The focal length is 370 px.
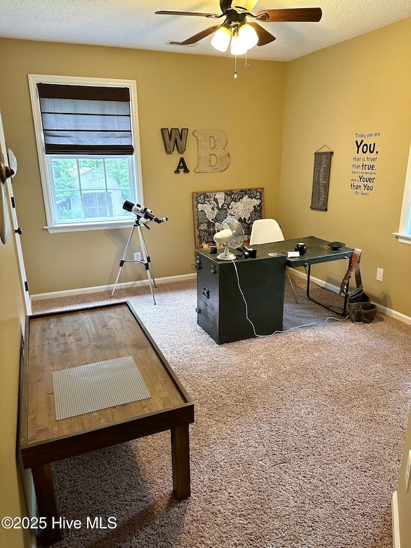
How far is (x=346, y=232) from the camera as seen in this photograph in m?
4.07

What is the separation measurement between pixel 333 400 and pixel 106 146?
332cm

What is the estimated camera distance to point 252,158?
4.77 metres

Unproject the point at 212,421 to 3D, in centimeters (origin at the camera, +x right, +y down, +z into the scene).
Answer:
(4, 89, 224)

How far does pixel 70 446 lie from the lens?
4.52 feet

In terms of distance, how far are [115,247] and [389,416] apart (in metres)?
3.22

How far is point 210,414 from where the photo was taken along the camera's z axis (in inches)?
90.6

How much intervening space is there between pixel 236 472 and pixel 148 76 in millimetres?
3876

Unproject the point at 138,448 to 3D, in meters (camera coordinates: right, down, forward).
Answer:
(-0.37, 0.95, 2.04)

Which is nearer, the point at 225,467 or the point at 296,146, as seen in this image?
the point at 225,467

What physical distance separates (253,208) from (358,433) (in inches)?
130

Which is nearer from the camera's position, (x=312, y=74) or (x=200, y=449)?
(x=200, y=449)

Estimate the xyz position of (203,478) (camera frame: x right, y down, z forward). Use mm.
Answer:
(-11, 1009, 1835)

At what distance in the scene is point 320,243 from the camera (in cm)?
369

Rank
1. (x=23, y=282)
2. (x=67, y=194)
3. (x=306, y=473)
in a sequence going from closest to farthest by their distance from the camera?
(x=306, y=473), (x=23, y=282), (x=67, y=194)

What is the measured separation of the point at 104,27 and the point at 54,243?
7.00ft

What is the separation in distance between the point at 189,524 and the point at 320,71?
14.2 feet

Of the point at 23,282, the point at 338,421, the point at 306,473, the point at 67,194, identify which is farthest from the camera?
the point at 67,194

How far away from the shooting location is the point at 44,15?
294 centimetres

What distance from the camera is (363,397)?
245 centimetres

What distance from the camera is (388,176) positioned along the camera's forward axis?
3496 millimetres

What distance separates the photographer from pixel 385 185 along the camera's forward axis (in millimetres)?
3533

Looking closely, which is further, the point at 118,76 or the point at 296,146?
the point at 296,146
